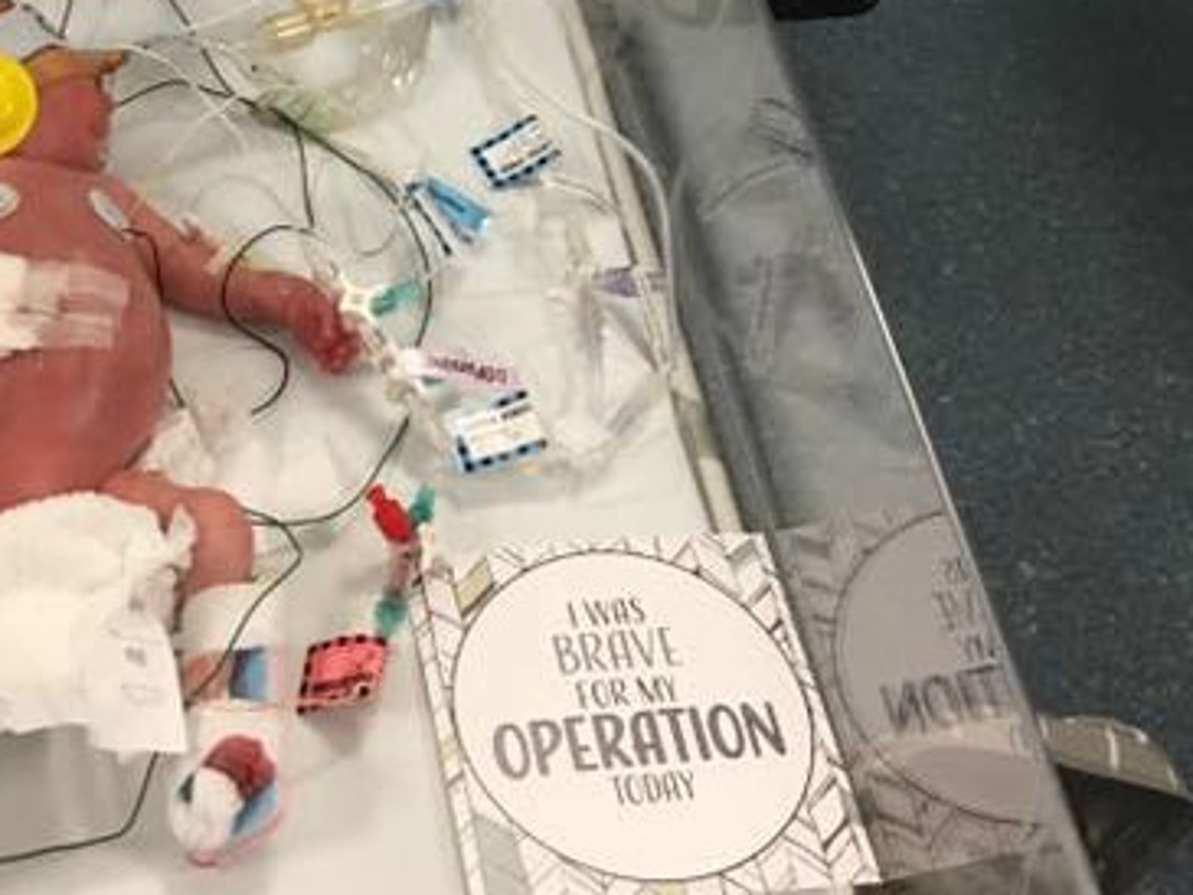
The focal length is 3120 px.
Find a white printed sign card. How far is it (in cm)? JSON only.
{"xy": [632, 730], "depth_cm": 121.1}
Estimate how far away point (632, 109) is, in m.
1.51
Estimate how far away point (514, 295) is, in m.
1.37
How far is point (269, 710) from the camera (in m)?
1.17
